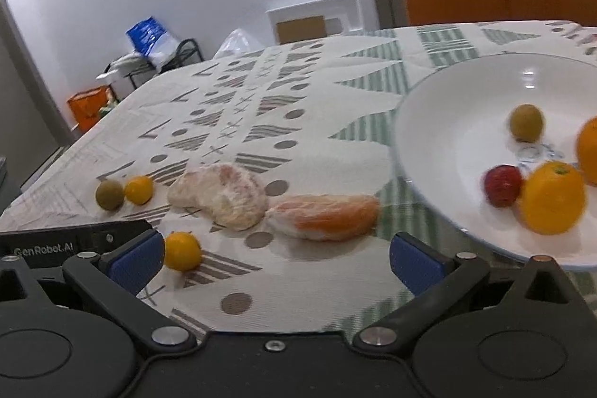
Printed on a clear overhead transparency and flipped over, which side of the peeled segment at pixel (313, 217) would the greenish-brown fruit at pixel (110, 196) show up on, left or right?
right

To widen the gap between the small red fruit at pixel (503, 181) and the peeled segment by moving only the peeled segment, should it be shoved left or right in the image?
left

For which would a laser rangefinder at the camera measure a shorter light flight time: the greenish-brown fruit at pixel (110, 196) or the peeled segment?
the peeled segment

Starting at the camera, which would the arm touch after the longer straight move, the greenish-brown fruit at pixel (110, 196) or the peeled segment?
the greenish-brown fruit

